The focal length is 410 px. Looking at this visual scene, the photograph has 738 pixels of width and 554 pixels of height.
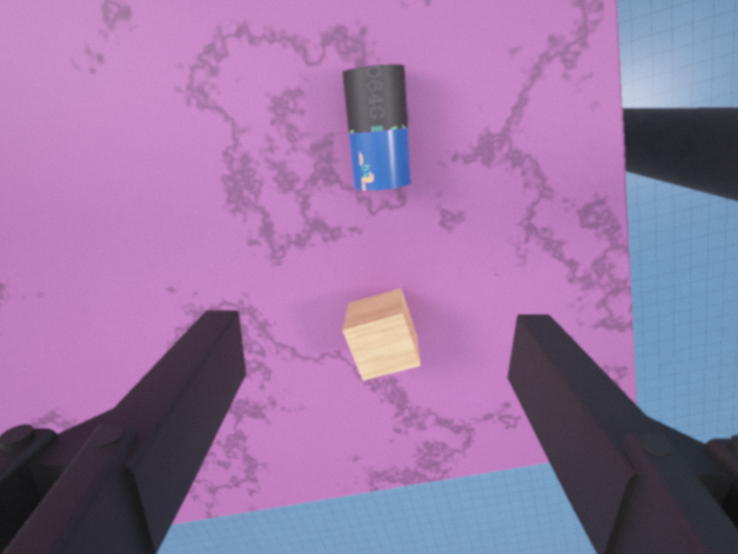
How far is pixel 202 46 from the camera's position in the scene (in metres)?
0.232

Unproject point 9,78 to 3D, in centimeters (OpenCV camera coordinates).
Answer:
(-21.0, -11.6, 24.3)

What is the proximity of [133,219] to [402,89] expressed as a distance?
19.1cm

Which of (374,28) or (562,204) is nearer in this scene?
(374,28)

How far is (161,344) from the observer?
1.009 ft

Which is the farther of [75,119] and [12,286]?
[12,286]

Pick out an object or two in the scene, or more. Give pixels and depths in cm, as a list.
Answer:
- battery (377,126): 21.2 cm
- block (381,334): 25.2 cm

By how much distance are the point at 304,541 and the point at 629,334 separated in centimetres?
149.2

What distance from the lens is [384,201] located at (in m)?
0.260

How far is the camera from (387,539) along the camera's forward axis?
55.26 inches

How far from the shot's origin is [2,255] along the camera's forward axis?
286 millimetres

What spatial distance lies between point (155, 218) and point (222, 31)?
121 millimetres

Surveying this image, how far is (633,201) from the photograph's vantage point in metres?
0.946

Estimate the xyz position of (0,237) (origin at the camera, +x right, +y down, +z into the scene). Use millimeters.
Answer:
(-249, -27, 281)

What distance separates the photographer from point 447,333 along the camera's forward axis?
11.53 inches

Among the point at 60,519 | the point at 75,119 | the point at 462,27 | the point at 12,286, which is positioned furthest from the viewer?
the point at 12,286

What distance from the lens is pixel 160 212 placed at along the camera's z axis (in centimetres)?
26.9

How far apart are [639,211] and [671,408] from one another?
59.8 cm
